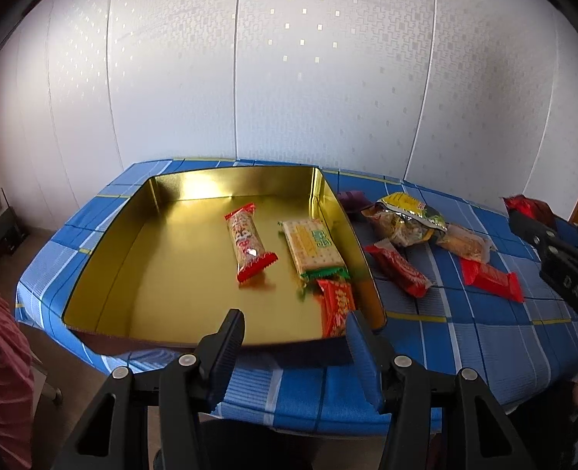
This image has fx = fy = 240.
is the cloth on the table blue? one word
Yes
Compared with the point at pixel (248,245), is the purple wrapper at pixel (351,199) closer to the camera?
no
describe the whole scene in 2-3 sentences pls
A large open bin with a yellowish interior and dark rim sits on a table covered in blue checked cloth. It has a few packets inside, and more colourful packets are scattered on the cloth to its right. Pale panels stand behind the table, and black gripper fingers reach in from the bottom edge.
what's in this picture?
A gripper's dark fingers are in front of a table with a large open bin holding a few packets, and more packets lie to its right.
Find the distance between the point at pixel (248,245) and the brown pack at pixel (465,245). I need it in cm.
29.0 centimetres
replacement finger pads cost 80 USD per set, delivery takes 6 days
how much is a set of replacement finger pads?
A set of replacement finger pads costs 80 USD.
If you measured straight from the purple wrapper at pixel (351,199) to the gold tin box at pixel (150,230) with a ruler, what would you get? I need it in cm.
29.2 centimetres
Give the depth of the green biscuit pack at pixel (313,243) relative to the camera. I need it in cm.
25.5 centimetres
